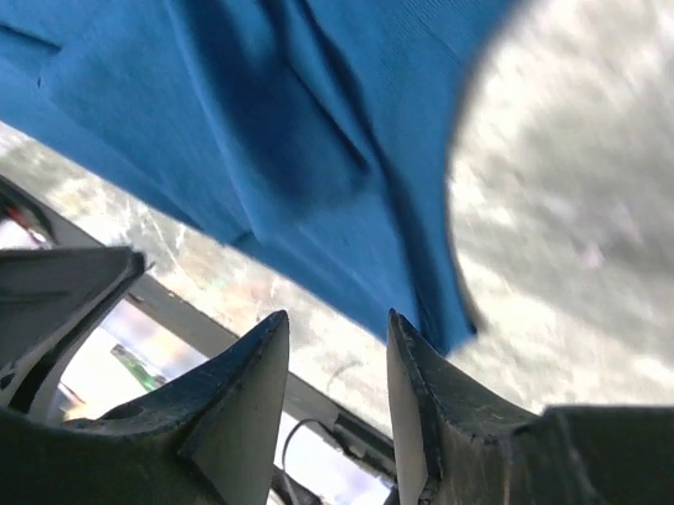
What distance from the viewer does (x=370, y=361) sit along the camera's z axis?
0.988ft

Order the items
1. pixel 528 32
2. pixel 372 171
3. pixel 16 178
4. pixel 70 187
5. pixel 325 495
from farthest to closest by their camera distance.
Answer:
pixel 325 495
pixel 16 178
pixel 70 187
pixel 372 171
pixel 528 32

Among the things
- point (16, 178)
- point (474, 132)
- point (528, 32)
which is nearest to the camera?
point (528, 32)

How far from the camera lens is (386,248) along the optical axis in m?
0.185

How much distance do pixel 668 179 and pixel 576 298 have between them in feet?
0.185

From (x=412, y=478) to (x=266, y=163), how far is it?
0.108 m

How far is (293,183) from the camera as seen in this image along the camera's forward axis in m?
0.162

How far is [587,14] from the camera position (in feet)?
0.336

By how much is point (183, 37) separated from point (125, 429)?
12.4 centimetres

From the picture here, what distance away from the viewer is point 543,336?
18.6cm

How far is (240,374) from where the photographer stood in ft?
0.313

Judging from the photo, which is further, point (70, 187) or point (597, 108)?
point (70, 187)

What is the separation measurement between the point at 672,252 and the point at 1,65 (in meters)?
0.343

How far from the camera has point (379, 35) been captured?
0.133m

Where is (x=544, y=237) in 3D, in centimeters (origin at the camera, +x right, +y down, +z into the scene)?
(6.5, -0.5, 15.2)

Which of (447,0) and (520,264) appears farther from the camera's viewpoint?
(520,264)

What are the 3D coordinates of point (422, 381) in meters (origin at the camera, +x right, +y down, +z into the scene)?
(0.016, 0.024, 0.090)

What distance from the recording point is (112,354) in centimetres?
102.6

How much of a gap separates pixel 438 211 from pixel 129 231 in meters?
0.325

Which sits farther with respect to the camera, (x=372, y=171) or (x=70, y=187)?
(x=70, y=187)

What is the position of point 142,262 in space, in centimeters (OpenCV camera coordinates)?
(-10.4, 0.5, 26.4)

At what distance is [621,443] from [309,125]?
14.3cm

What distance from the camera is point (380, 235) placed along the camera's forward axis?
18.3 cm
